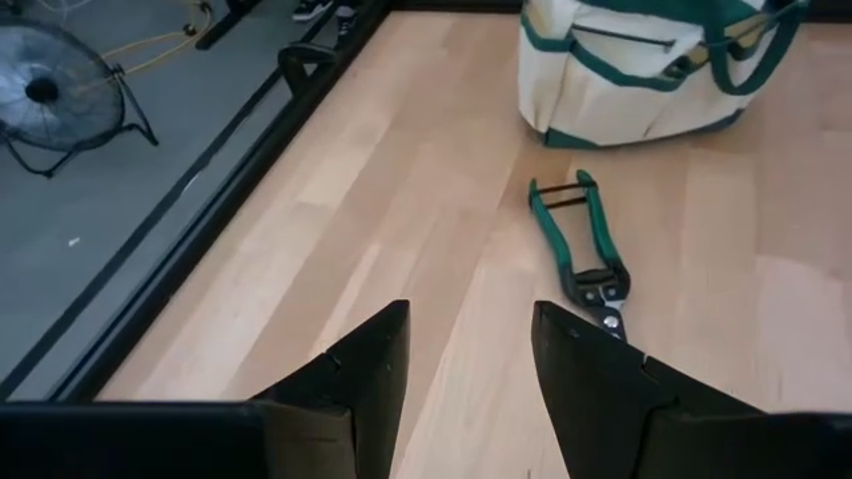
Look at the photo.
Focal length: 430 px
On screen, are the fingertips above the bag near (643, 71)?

no

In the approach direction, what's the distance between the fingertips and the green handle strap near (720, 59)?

20.8 cm

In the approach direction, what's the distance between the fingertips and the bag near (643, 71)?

22.5 cm

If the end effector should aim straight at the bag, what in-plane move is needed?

right: 13.8 cm, up: 6.7 cm

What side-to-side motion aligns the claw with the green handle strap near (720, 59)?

right: 18.0 cm

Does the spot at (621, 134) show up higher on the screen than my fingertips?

yes

